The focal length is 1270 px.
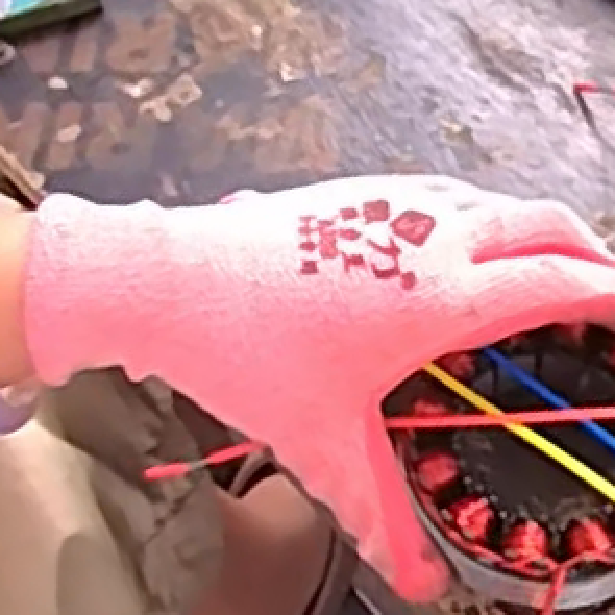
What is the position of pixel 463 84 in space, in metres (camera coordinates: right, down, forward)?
(0.059, -0.084, 0.474)

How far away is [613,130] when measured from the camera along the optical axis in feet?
1.511

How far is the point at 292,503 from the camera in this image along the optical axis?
74.7 centimetres

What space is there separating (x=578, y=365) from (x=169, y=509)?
0.824 ft

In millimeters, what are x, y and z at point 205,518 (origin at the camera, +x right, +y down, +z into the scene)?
(-48, 100, 616)

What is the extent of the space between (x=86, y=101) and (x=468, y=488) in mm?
220

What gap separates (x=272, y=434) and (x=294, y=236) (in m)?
0.055

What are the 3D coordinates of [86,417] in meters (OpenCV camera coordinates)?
(-0.088, 0.044, 0.521)

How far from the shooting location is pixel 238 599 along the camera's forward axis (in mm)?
746

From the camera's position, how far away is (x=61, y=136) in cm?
48.1

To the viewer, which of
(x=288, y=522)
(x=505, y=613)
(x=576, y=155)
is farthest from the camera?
(x=288, y=522)

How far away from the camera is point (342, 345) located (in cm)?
34.4

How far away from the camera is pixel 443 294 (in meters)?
0.343

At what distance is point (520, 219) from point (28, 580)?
20.9cm

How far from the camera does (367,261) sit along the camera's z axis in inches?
13.56

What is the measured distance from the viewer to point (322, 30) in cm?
49.5

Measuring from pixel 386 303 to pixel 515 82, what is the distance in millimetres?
165

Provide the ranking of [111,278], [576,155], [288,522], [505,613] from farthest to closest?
[288,522] > [576,155] > [505,613] > [111,278]

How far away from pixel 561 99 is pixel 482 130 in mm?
33

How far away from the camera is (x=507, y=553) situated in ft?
1.148

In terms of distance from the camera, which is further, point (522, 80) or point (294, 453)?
point (522, 80)

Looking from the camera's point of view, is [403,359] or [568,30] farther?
[568,30]
